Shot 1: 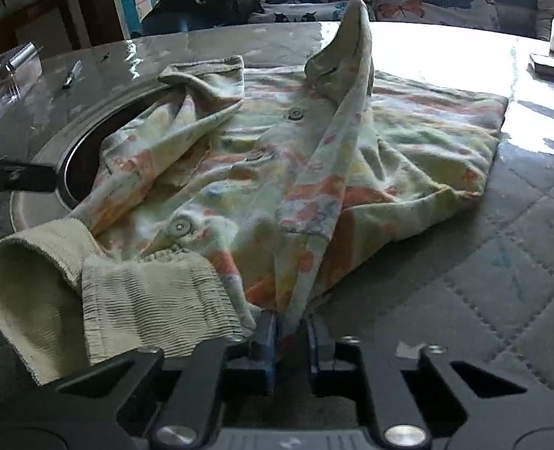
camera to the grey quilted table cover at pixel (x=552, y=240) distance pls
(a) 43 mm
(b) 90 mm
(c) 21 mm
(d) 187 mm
d
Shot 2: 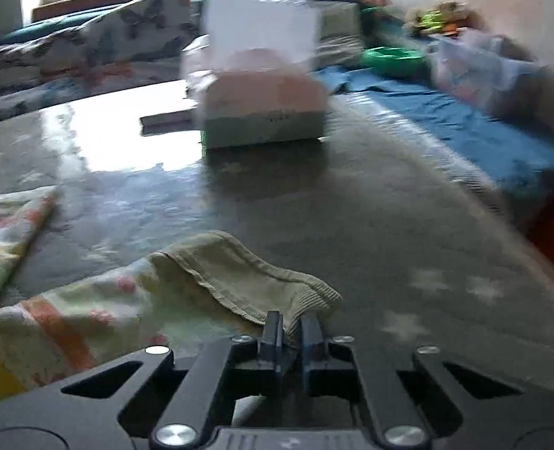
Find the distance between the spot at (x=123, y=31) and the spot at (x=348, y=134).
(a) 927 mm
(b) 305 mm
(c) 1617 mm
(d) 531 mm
c
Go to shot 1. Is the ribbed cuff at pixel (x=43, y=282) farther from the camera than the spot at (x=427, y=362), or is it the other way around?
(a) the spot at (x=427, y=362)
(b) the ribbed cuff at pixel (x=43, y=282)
b
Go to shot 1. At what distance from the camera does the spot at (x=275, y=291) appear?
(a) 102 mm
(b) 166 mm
b
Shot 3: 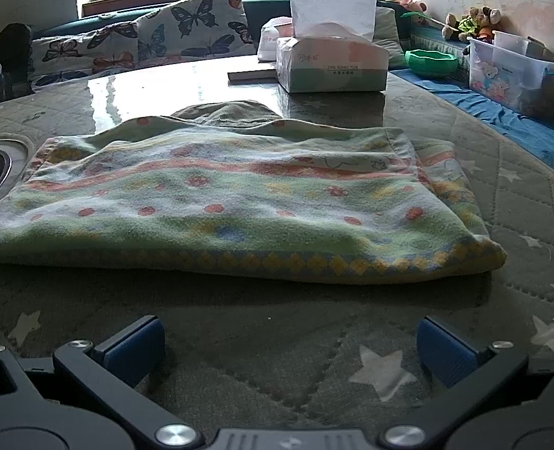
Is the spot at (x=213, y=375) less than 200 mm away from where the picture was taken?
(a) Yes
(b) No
a
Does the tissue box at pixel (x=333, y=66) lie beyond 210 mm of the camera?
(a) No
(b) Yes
b
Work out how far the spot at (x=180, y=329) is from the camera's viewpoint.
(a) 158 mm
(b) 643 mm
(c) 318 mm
a
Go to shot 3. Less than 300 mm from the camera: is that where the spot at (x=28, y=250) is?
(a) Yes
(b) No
a
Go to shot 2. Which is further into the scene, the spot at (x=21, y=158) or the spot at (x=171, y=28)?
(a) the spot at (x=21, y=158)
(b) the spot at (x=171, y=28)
b
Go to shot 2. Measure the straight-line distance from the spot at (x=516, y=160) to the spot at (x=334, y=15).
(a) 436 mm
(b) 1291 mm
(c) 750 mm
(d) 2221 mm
b
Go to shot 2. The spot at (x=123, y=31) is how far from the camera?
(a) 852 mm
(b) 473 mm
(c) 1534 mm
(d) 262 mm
c
